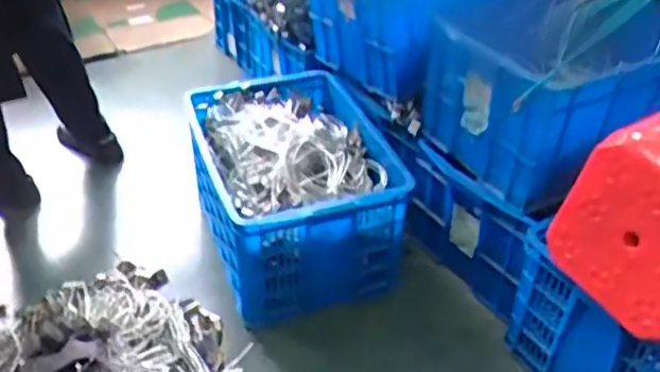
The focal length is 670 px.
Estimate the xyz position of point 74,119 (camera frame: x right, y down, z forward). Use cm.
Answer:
(-72.9, -19.0, 190.9)

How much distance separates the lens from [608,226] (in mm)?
1033

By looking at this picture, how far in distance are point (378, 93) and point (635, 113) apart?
1.820 ft

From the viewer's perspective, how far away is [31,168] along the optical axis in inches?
72.29

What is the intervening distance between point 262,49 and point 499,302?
1145 millimetres

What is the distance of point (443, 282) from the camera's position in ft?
5.002

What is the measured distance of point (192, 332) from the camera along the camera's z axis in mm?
1040

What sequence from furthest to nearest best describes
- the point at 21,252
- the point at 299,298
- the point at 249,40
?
1. the point at 249,40
2. the point at 21,252
3. the point at 299,298

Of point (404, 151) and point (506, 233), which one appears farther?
point (404, 151)

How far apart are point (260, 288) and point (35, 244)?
2.538ft

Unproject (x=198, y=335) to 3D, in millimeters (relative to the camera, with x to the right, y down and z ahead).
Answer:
(-204, 233, 1042)

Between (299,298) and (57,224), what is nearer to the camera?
(299,298)

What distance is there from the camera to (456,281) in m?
1.505

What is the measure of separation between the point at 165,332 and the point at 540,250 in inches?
26.12

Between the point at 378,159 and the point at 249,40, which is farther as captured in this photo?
the point at 249,40

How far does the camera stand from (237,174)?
1.475 metres

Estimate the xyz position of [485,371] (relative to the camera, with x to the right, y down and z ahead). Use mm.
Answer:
(322, 384, 1385)

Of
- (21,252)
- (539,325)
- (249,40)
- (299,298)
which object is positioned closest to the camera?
(539,325)

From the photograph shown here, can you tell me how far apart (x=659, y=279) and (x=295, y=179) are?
74.6 cm

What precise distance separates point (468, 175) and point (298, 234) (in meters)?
0.374

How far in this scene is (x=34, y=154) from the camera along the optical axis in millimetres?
1840

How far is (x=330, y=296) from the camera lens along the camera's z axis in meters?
1.501

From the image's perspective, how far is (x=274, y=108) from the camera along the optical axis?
5.445 ft
